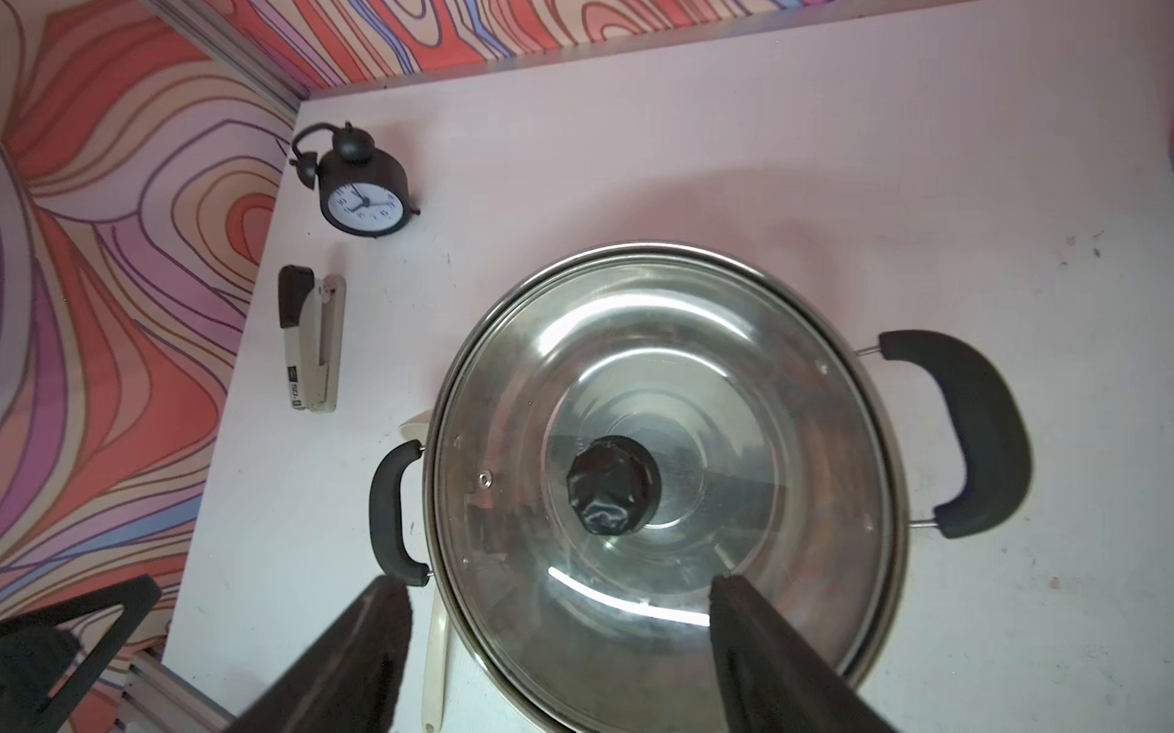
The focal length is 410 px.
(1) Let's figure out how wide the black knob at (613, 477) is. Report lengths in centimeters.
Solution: Around 4.4 cm, I'd say.
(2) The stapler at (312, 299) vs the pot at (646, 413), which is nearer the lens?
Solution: The pot is closer to the camera.
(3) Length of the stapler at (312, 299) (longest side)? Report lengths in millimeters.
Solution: 146 mm.
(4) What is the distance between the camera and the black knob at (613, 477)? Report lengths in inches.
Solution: Roughly 7.4 in.
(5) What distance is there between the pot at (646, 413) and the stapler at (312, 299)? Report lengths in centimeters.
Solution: Close to 39.3 cm.
